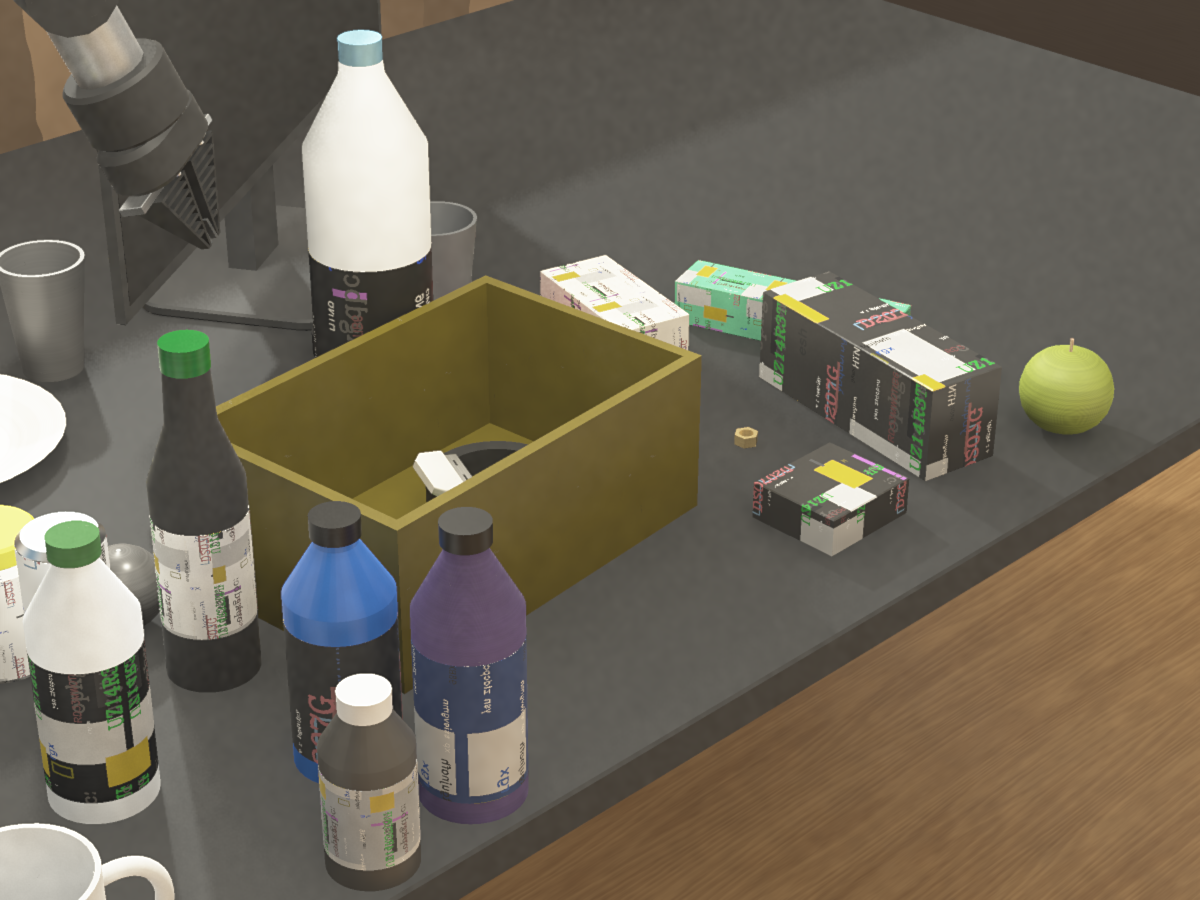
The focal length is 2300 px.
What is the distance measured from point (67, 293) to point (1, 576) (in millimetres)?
411

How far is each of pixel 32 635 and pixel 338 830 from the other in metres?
0.202

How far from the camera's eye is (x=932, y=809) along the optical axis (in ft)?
8.095

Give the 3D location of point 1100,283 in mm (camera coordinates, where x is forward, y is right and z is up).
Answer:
(1963, 427, 142)

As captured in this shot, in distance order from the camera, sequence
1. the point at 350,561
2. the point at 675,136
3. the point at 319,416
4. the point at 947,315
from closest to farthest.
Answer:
the point at 350,561
the point at 319,416
the point at 947,315
the point at 675,136

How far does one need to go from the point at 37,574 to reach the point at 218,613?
0.124m

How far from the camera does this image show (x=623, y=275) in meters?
1.799

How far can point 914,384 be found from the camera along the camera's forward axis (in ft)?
5.409

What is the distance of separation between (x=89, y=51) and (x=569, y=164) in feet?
2.668

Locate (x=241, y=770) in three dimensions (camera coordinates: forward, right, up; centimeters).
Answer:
(137.1, -21.4, -19.1)

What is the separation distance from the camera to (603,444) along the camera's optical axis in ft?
4.994

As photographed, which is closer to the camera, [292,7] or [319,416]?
[319,416]

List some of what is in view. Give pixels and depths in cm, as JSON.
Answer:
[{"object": "plug", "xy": [440, 471], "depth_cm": 159.8}, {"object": "bottle", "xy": [336, 625], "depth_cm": 130.0}]

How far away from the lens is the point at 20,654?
1.435 m

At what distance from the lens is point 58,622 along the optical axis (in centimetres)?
126.7

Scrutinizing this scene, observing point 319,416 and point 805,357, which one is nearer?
point 319,416

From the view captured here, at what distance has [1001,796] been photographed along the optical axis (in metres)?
2.487

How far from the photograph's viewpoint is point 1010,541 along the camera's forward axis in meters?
1.614
